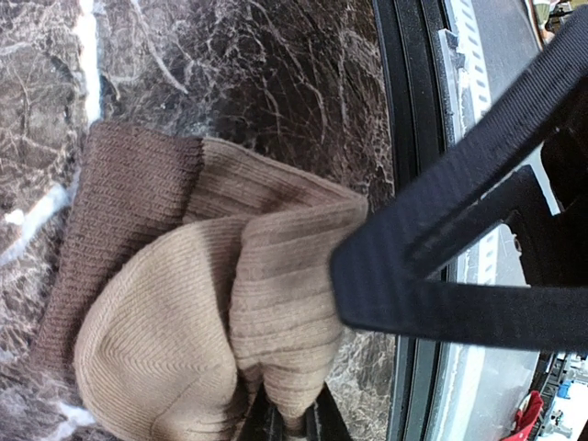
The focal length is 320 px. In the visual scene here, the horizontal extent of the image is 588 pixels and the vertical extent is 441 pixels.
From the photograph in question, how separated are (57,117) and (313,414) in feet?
0.32

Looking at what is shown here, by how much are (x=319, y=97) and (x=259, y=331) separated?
79 mm

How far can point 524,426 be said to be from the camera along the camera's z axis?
38.7cm

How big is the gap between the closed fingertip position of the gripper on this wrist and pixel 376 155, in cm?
9.1

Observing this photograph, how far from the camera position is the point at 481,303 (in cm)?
4.6

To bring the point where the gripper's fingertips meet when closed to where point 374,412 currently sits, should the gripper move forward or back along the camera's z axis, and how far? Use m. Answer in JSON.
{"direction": "forward", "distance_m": 0.049}

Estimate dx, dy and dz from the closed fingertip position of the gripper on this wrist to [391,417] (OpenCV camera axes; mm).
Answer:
(58, 60, 59)

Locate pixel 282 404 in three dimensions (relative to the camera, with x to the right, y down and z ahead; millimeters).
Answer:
(-1, 44, 68)

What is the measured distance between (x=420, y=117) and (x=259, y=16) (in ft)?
0.30

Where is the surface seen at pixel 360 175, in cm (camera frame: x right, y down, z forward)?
(2.8, -1.8, 11.8)

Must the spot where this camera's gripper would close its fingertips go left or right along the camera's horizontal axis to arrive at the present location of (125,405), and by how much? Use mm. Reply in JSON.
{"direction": "left", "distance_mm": 44}

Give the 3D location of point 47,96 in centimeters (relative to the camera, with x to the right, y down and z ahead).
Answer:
(-6.0, -3.1, 5.9)

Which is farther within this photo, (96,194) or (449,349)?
(449,349)

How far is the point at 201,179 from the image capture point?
0.08 metres

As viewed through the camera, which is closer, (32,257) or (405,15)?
(32,257)

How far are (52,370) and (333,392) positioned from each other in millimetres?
107

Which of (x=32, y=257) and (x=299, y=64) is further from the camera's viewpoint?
(x=299, y=64)

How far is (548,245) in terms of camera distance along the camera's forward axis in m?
0.08

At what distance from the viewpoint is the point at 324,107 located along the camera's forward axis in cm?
10.6

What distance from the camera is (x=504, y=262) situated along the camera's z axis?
0.22m

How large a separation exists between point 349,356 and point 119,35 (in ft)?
0.46

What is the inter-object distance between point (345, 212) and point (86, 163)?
6.3cm

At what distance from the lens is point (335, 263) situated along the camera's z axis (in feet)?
0.20

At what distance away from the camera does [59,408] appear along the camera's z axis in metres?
0.06

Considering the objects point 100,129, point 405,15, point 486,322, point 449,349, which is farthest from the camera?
point 449,349

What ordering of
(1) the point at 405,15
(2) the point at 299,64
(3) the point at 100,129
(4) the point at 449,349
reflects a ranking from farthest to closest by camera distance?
(4) the point at 449,349, (1) the point at 405,15, (2) the point at 299,64, (3) the point at 100,129

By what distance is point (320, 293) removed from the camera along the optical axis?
2.72 inches
